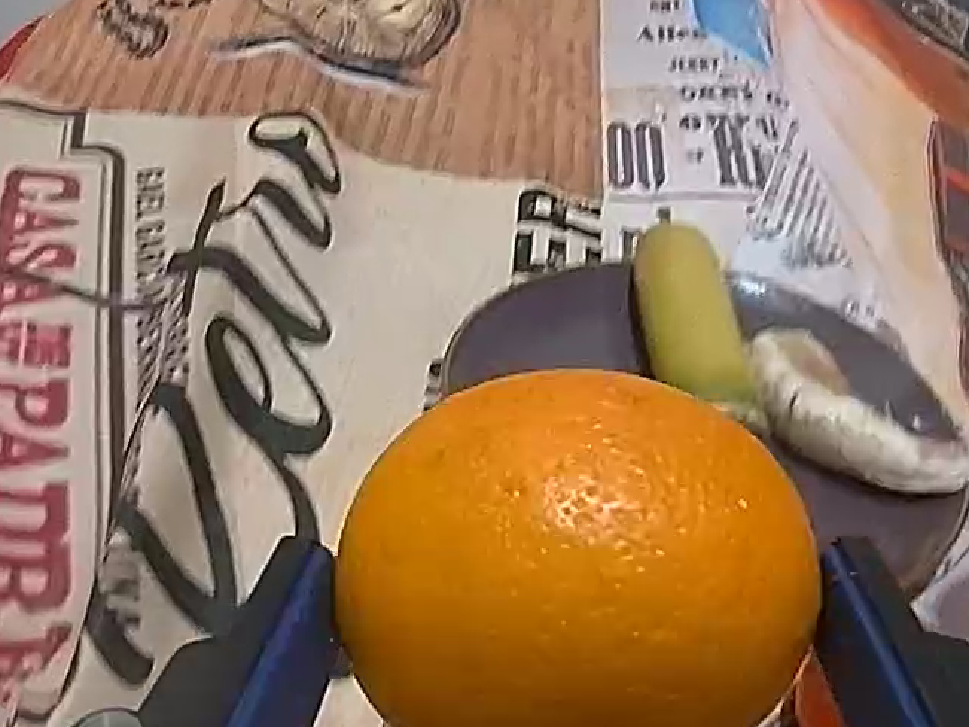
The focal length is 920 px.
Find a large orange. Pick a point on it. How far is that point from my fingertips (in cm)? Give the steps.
Where the fingertips would meet: pixel (580, 555), depth: about 13.1 cm
Large orange: pixel (575, 563), depth: about 9.6 cm
Forward = object depth - fingertip depth = 9.6 - 13.1 = -3.5 cm
Right of the fingertips: about 0.0 cm
Down from the fingertips: about -0.8 cm
Distance = sqrt(forward^2 + right^2 + down^2) = sqrt((-3.5)^2 + 0.0^2 + (-0.8)^2) = 3.6 cm
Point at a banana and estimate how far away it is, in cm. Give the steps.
Position in the image: (691, 328)
Edge pixels: (644, 342), (736, 319)
Size in the image = sqrt((736 - 644)^2 + (342 - 319)^2) = 95 px
Actual size: about 3.6 cm
Depth = focal length * actual size / size in the image = 920 * 3.6 / 95 = 34.9 cm
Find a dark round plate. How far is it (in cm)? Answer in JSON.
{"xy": [566, 321], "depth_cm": 36.0}
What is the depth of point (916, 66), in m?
0.567
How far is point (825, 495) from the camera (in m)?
0.313
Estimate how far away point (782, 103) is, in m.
0.518
